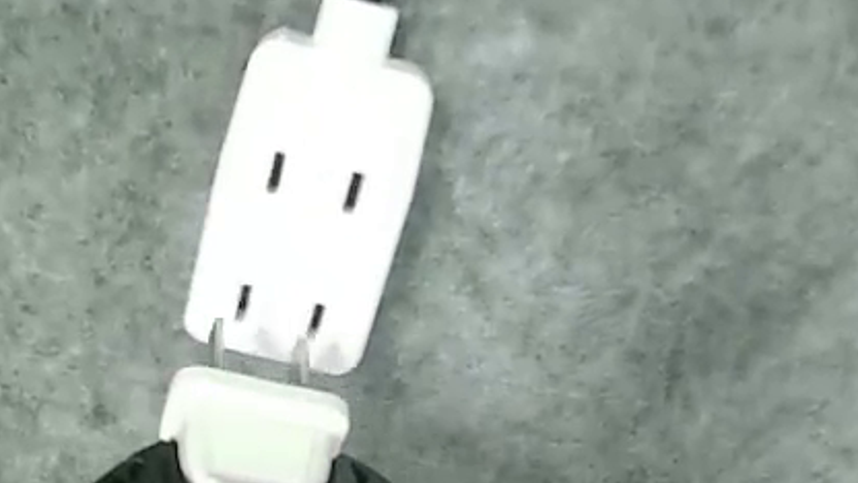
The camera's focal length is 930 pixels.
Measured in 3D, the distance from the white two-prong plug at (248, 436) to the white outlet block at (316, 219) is 34 mm.
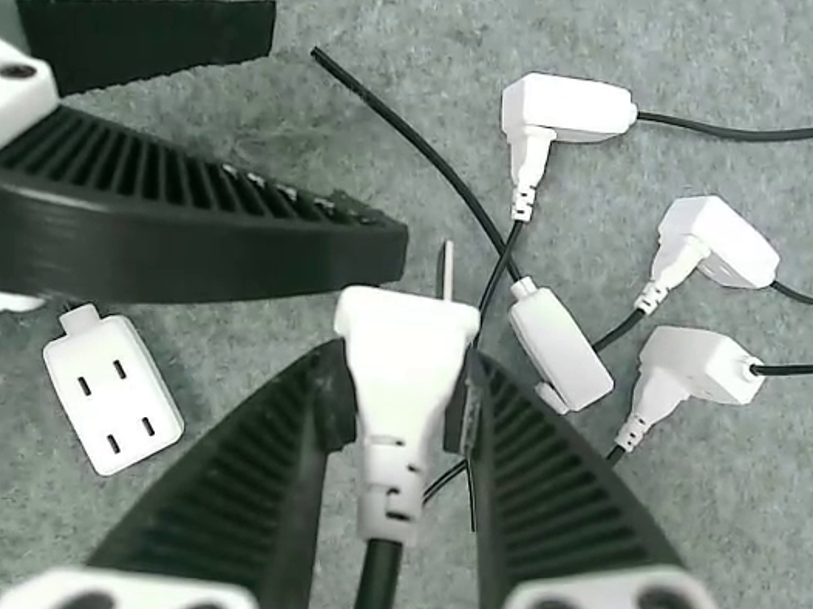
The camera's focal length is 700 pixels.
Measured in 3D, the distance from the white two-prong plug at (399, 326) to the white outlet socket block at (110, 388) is 157 mm.
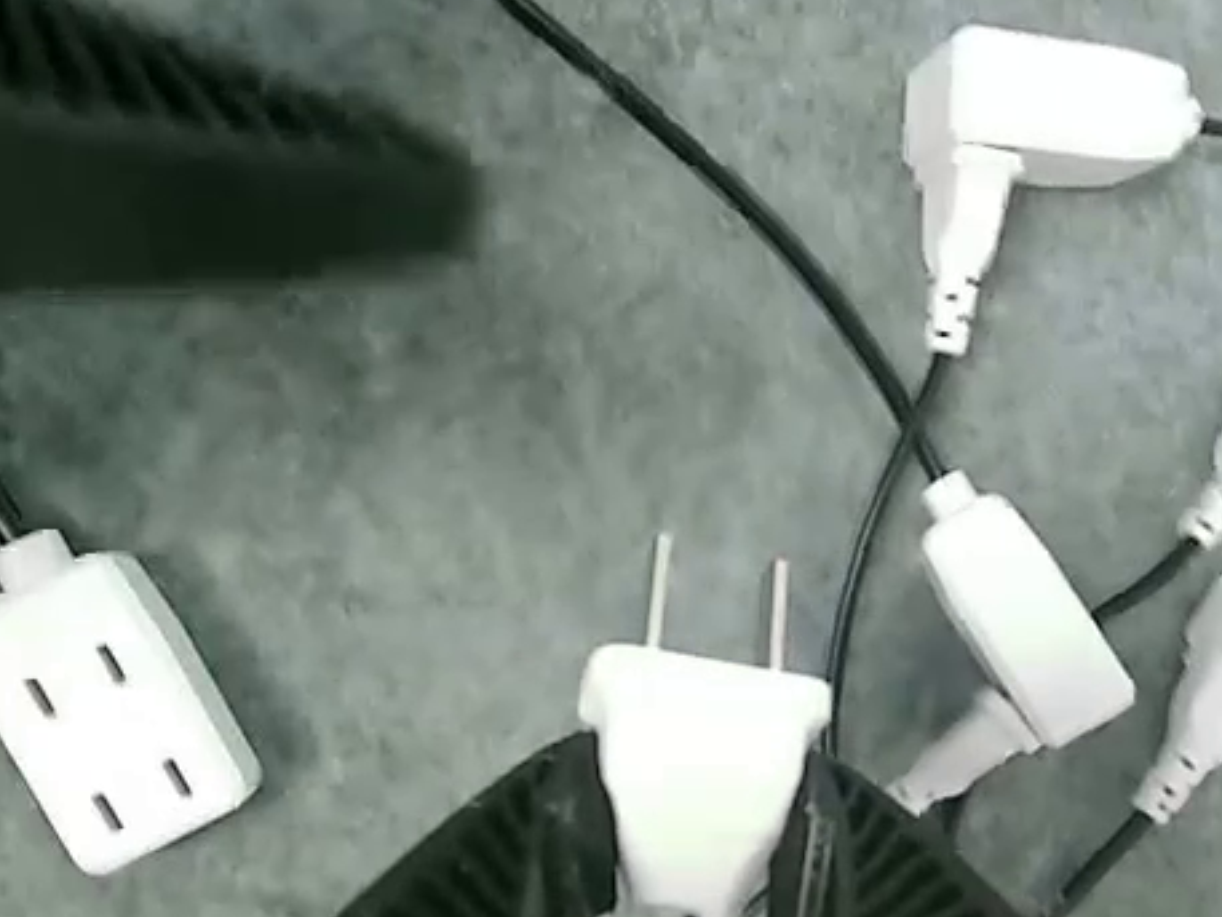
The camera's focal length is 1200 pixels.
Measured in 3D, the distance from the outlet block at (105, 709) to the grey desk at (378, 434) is 67 mm.
